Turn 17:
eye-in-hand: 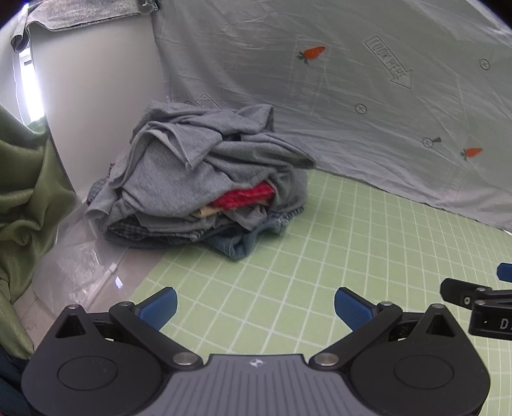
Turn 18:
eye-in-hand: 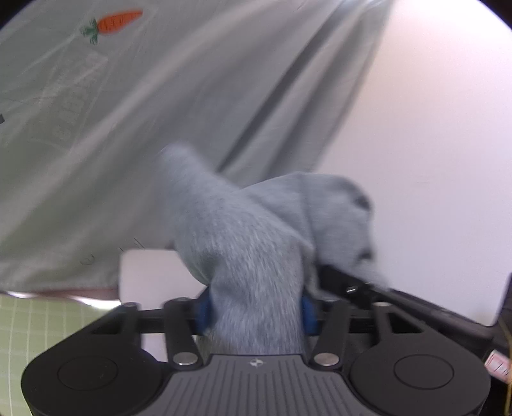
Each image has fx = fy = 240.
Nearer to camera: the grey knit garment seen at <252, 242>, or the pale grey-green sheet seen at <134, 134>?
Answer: The grey knit garment
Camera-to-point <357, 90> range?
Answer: 33.3cm
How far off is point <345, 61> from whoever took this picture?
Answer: 34.6cm
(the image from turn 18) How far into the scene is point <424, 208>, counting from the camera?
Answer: 25.6cm
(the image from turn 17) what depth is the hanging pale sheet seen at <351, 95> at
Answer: 48.4cm
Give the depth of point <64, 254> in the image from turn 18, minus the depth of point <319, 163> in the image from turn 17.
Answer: -26.8cm
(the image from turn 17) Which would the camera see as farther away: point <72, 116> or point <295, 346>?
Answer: Point <72, 116>
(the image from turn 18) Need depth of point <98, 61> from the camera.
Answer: 21.4cm
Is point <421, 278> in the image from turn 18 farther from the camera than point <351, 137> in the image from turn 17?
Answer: No
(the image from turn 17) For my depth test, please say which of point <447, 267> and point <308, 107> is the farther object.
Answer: Point <308, 107>
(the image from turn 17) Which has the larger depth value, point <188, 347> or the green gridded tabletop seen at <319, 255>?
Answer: The green gridded tabletop seen at <319, 255>
